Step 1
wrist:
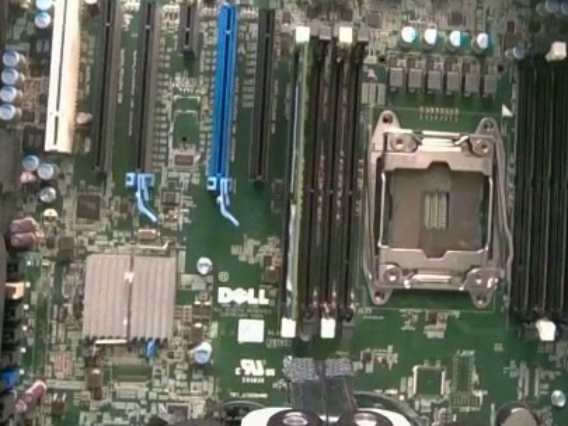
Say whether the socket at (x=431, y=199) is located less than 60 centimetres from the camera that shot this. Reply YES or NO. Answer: YES
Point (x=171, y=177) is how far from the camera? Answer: 29.3 centimetres
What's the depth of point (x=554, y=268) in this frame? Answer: 30.3 centimetres
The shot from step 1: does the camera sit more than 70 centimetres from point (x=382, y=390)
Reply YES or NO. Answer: NO
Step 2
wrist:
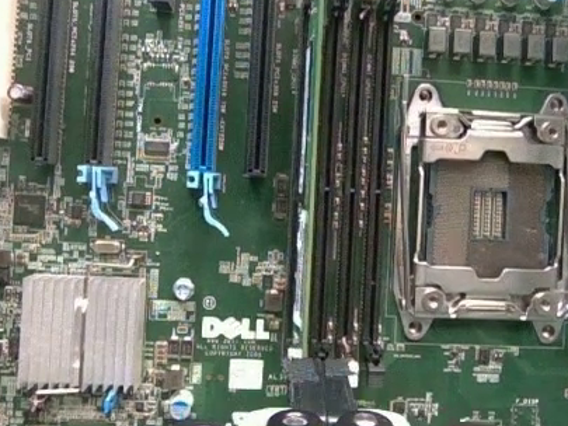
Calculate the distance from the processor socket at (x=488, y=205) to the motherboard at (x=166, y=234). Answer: 13.2 centimetres
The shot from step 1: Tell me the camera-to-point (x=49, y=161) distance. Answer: 28.8 centimetres
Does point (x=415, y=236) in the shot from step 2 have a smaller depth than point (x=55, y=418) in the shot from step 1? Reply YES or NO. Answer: YES
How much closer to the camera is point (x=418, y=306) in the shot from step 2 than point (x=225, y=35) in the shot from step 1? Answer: 5.8 centimetres
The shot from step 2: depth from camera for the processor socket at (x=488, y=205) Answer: 22.6 centimetres
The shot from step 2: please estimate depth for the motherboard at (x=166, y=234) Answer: 22.2 centimetres
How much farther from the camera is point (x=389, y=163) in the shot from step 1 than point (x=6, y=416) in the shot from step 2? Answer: 6.8 centimetres
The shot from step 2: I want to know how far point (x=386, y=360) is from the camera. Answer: 22.9 centimetres
